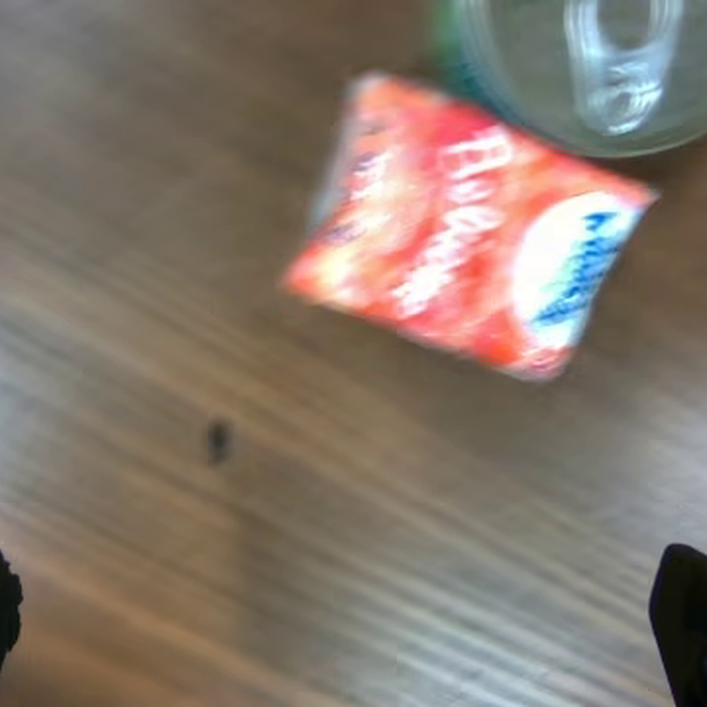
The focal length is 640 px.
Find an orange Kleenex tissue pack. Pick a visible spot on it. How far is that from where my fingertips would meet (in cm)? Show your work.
Where the fingertips would meet: at (328, 580), depth ≈ 9.5 cm
Orange Kleenex tissue pack: at (472, 232), depth ≈ 13.8 cm
Forward = object depth − fingertip depth = 13.8 − 9.5 = 4.3 cm
Right of the fingertips ≈ 3.1 cm
Down from the fingertips ≈ -6.0 cm
Distance = √(forward² + right² + down²) = √(4.3² + 3.1² + (-6.0)²) = 8.0 cm
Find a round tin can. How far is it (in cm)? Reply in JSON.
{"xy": [619, 75], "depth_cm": 13.6}
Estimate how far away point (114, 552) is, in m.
0.19
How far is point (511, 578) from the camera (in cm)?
20.4
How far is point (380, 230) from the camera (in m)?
0.14
